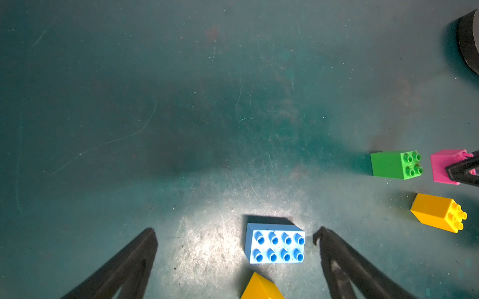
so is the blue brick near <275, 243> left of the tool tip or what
no
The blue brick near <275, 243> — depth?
roughly 0.173 metres
